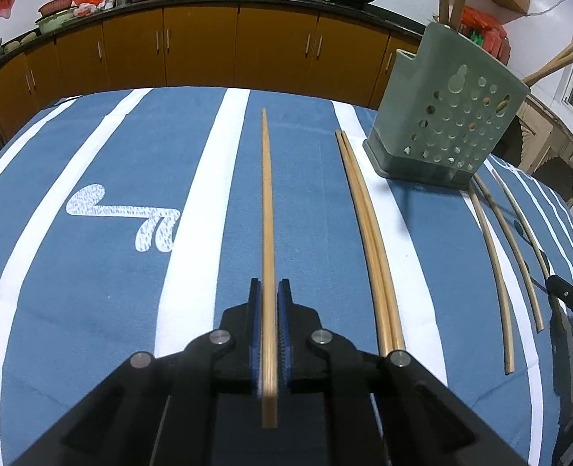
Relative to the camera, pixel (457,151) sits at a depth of 19.6 cm.
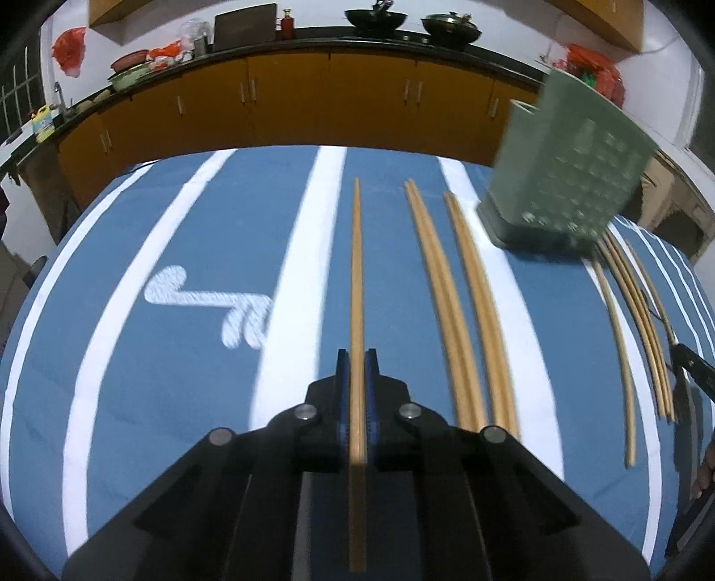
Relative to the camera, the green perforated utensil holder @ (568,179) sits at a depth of 13.9 cm.
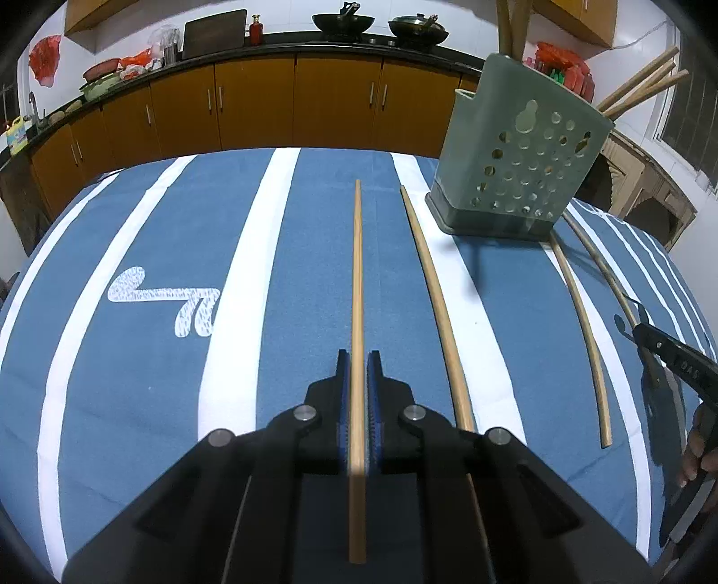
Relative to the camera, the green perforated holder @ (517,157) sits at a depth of 15.5 cm.
